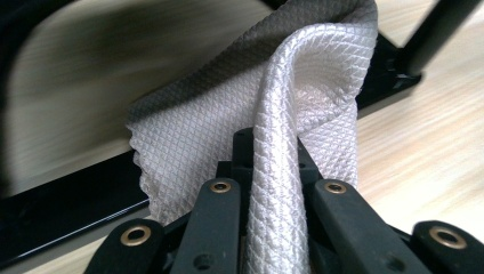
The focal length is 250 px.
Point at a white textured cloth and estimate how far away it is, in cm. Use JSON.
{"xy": [280, 86], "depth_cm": 8.6}
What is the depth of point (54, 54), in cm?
16.2
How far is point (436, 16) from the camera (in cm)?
12.3
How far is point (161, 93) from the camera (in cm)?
14.1
